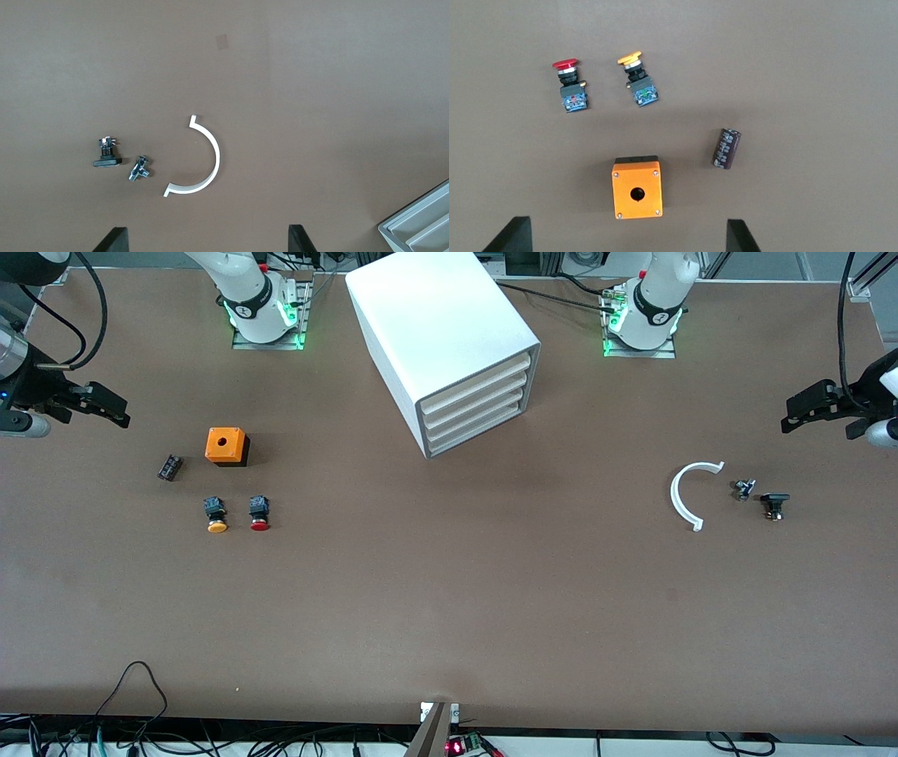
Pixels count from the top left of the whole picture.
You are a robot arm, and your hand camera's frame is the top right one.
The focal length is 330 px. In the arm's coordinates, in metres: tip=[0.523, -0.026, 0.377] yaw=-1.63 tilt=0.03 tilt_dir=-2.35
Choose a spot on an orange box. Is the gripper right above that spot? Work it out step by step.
Orange box: pixel (635, 189)
Going straight down, the gripper lands at: (639, 110)
Error right in the picture ~ -0.006 m
Error up in the picture ~ -0.118 m
Picture right, in the arm's axes = (cos(yaw), sin(yaw)) = (cos(-1.63), sin(-1.63)) = (-0.059, -0.998)
Picture up, in the arm's axes = (-sin(yaw), cos(yaw)) = (0.998, -0.059)
Move = error right * picture right + error up * picture up = -0.006 * (-0.059, -0.998) + (-0.118) * (0.998, -0.059) = (-0.117, 0.013) m
Target = tip + move = (0.523, -0.026) + (-0.117, 0.013) = (0.406, -0.013) m
Length of the move = sqrt((-0.117)**2 + 0.013**2) = 0.118 m
Lined up (within 0.02 m)? 0.118 >= 0.02, so no
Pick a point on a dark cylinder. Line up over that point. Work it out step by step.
Dark cylinder: pixel (725, 148)
Going straight down, the gripper lands at: (639, 110)
Error right in the picture ~ 0.138 m
Error up in the picture ~ -0.061 m
Picture right, in the arm's axes = (cos(yaw), sin(yaw)) = (cos(-1.63), sin(-1.63)) = (-0.059, -0.998)
Picture up, in the arm's axes = (-sin(yaw), cos(yaw)) = (0.998, -0.059)
Move = error right * picture right + error up * picture up = 0.138 * (-0.059, -0.998) + (-0.061) * (0.998, -0.059) = (-0.069, -0.134) m
Target = tip + move = (0.523, -0.026) + (-0.069, -0.134) = (0.454, -0.160) m
Length of the move = sqrt((-0.069)**2 + (-0.134)**2) = 0.151 m
Lined up before the move (within 0.02 m)? 0.151 >= 0.02, so no
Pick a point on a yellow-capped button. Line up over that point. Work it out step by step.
Yellow-capped button: pixel (637, 81)
Going straight down, the gripper lands at: (639, 110)
Error right in the picture ~ -0.001 m
Error up in the picture ~ 0.049 m
Picture right, in the arm's axes = (cos(yaw), sin(yaw)) = (cos(-1.63), sin(-1.63)) = (-0.059, -0.998)
Picture up, in the arm's axes = (-sin(yaw), cos(yaw)) = (0.998, -0.059)
Move = error right * picture right + error up * picture up = -0.001 * (-0.059, -0.998) + 0.049 * (0.998, -0.059) = (0.049, -0.002) m
Target = tip + move = (0.523, -0.026) + (0.049, -0.002) = (0.572, -0.028) m
Length of the move = sqrt(0.049**2 + (-0.002)**2) = 0.049 m
Lined up before the move (within 0.02 m)? 0.049 >= 0.02, so no
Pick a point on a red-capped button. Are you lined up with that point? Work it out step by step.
Red-capped button: pixel (571, 83)
Going straight down, the gripper lands at: (639, 110)
Error right in the picture ~ -0.102 m
Error up in the picture ~ 0.046 m
Picture right, in the arm's axes = (cos(yaw), sin(yaw)) = (cos(-1.63), sin(-1.63)) = (-0.059, -0.998)
Picture up, in the arm's axes = (-sin(yaw), cos(yaw)) = (0.998, -0.059)
Move = error right * picture right + error up * picture up = -0.102 * (-0.059, -0.998) + 0.046 * (0.998, -0.059) = (0.052, 0.099) m
Target = tip + move = (0.523, -0.026) + (0.052, 0.099) = (0.575, 0.073) m
Length of the move = sqrt(0.052**2 + 0.099**2) = 0.112 m
Lined up (within 0.02 m)? 0.112 >= 0.02, so no
